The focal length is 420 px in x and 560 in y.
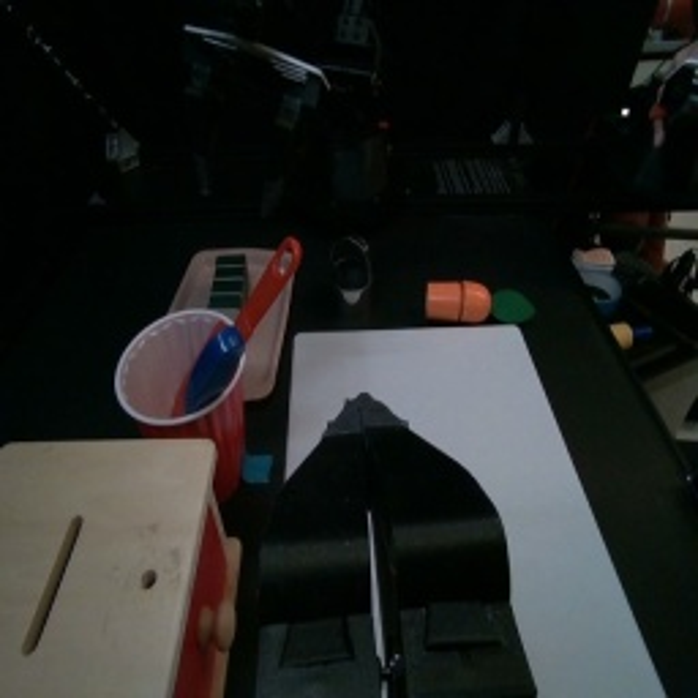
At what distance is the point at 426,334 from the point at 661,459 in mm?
240

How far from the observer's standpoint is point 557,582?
31.8 cm

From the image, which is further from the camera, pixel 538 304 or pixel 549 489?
pixel 538 304

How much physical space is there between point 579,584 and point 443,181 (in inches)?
20.18

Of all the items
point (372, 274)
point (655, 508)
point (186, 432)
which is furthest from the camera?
point (372, 274)

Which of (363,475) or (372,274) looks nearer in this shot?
(363,475)

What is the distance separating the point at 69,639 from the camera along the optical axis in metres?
0.193

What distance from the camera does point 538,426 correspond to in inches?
15.90

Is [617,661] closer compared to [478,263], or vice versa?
[617,661]

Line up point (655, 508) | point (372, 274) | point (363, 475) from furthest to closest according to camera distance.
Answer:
1. point (372, 274)
2. point (655, 508)
3. point (363, 475)

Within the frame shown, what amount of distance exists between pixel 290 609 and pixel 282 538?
0.014 meters

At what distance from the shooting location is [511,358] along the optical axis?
1.503ft

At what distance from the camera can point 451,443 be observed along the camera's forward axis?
1.291 ft

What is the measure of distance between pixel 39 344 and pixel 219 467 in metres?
0.314

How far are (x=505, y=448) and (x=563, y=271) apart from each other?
26.2cm

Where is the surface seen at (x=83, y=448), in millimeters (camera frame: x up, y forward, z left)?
(-42, 255, 163)

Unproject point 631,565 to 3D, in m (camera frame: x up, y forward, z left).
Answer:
(-0.123, 0.326, -0.221)

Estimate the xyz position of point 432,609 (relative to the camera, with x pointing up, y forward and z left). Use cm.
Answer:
(-3.2, 7.0, -1.4)

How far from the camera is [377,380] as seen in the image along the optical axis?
17.33 inches

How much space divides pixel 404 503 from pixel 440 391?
35.4cm

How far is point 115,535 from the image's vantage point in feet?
0.731

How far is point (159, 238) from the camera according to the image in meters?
0.607

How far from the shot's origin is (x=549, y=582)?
317 mm
